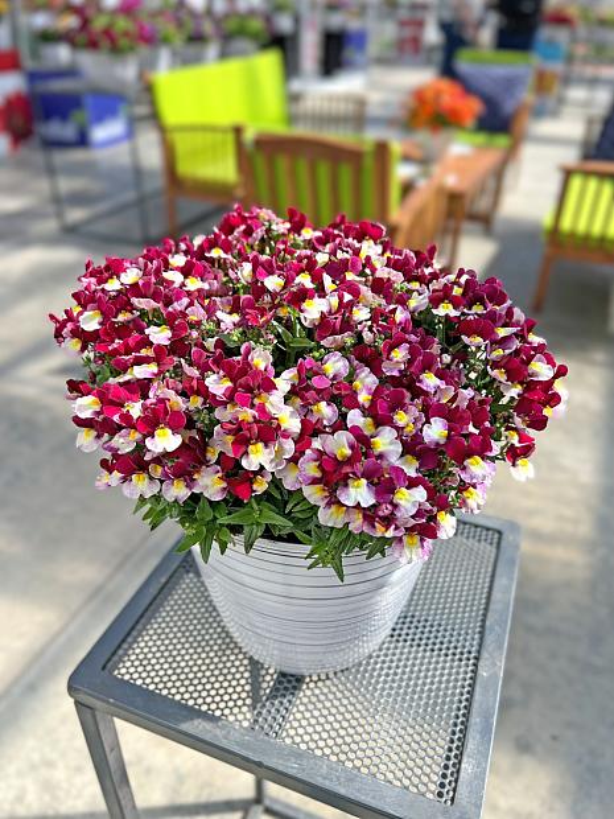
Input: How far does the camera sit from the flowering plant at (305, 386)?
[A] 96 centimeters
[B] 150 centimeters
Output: A
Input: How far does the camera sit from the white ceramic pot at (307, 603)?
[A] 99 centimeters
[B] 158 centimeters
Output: A
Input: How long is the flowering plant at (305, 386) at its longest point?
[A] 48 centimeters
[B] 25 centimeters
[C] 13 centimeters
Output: A
